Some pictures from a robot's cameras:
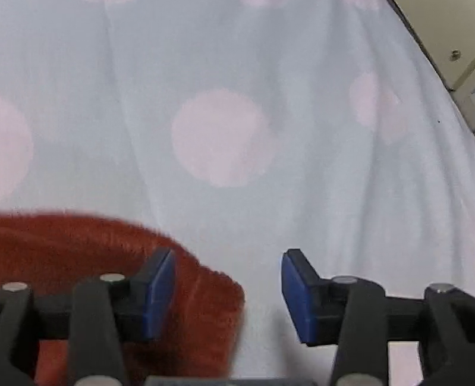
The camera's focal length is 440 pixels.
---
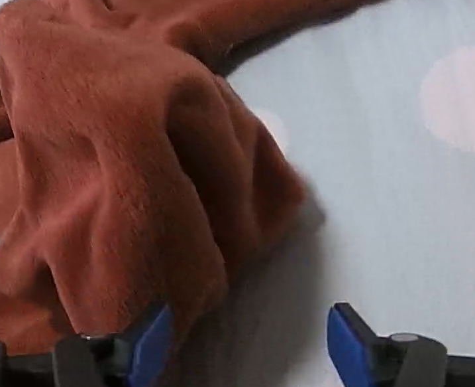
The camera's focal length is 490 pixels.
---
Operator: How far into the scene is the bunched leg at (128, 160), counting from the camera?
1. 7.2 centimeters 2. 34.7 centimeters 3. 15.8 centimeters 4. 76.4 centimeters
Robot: 3. 15.8 centimeters
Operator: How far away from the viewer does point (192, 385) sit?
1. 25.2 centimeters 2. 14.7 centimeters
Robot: 1. 25.2 centimeters
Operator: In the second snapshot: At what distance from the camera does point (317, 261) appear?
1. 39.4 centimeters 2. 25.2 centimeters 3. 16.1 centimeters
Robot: 2. 25.2 centimeters
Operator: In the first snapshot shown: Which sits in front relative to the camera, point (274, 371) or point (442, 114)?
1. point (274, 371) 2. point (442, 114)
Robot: 1. point (274, 371)
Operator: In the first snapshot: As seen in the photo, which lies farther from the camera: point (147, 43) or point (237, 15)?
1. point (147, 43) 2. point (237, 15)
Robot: 2. point (237, 15)
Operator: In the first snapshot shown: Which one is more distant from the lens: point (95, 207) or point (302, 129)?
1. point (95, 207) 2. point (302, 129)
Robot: 2. point (302, 129)
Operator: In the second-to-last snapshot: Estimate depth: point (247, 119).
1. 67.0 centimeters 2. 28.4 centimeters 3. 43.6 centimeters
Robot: 2. 28.4 centimeters
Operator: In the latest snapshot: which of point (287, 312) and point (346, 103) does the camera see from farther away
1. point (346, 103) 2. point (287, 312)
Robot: 1. point (346, 103)
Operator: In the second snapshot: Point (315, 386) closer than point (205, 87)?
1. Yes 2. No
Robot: 2. No
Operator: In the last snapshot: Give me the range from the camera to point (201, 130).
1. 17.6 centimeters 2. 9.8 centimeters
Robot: 1. 17.6 centimeters
